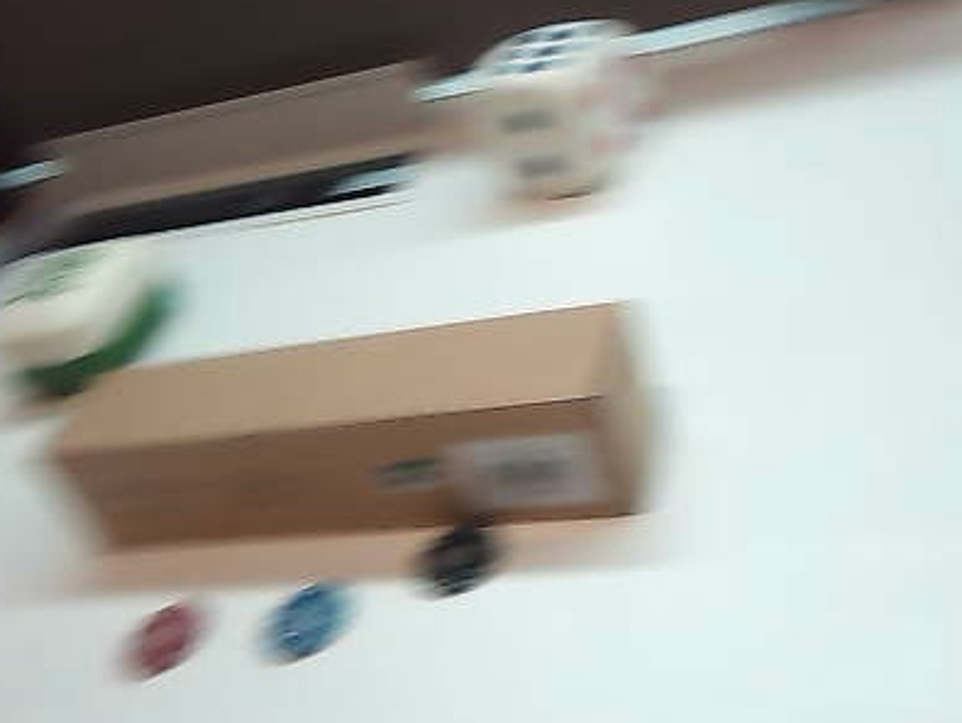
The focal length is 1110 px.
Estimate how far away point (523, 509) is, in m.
0.482
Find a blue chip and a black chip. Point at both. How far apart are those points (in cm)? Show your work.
Blue chip: pixel (311, 624), depth ≈ 48.3 cm
Black chip: pixel (457, 560), depth ≈ 48.3 cm
Gap across the image ≈ 6.9 cm
Depth gap = 48.3 - 48.3 = 0.0 cm
Straight-line distance = √(gap across the image² + depth gap²) = √(6.9² + 0.0²) = 6.9 cm
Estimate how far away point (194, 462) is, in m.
0.513
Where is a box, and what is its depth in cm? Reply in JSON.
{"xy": [355, 421], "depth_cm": 47.3}
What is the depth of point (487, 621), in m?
0.451
